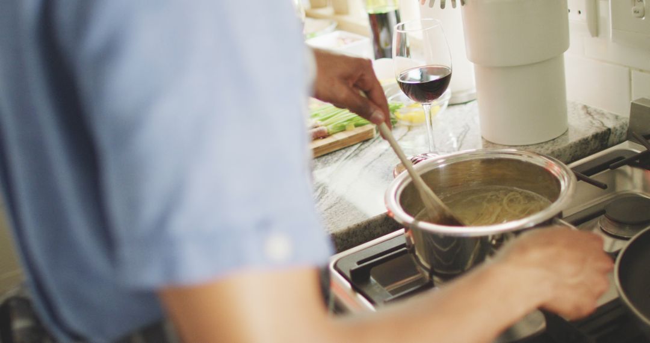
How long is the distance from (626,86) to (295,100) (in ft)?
3.20

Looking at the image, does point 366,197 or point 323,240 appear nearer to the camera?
point 323,240

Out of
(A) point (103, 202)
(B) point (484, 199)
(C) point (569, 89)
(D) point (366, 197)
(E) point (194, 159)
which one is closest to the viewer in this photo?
(E) point (194, 159)

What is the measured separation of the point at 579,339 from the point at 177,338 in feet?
1.48

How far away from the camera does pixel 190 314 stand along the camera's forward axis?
0.40 metres

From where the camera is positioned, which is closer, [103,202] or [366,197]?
[103,202]

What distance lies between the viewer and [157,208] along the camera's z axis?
14.5 inches

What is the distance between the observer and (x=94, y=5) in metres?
0.37

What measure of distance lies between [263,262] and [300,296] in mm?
42

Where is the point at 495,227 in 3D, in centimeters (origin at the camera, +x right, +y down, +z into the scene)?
(19, 6, 71)

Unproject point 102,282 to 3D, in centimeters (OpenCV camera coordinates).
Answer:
(-17, 9, 50)

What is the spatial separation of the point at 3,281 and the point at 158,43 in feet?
6.66

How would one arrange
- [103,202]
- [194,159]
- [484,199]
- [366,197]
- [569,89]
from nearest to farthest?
[194,159], [103,202], [484,199], [366,197], [569,89]

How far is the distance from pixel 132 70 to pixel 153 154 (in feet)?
0.16

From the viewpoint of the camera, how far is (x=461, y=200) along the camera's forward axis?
0.92 metres

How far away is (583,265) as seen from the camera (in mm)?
623

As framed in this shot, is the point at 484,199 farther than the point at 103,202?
Yes

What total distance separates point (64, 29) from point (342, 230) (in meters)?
0.70

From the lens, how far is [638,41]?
1.09 meters

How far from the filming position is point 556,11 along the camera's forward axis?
1.06 m

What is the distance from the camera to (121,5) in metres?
0.36

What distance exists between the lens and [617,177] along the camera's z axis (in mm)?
1068

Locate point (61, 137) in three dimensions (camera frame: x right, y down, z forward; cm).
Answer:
(-19, -2, 46)
